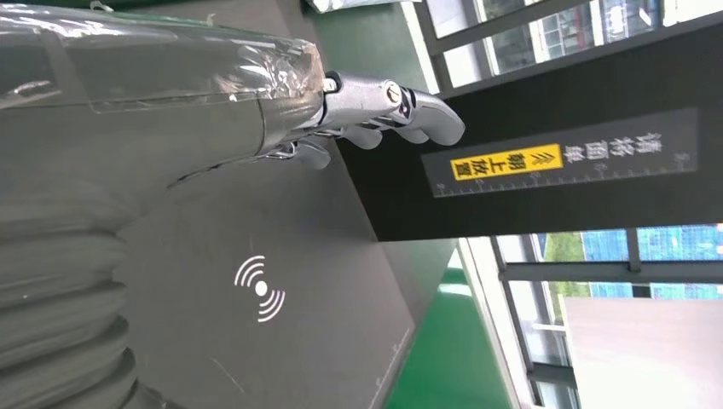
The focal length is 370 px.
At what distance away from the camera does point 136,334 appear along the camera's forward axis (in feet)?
0.690

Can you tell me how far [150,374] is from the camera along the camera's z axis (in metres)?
0.213

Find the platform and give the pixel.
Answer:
[324, 256]
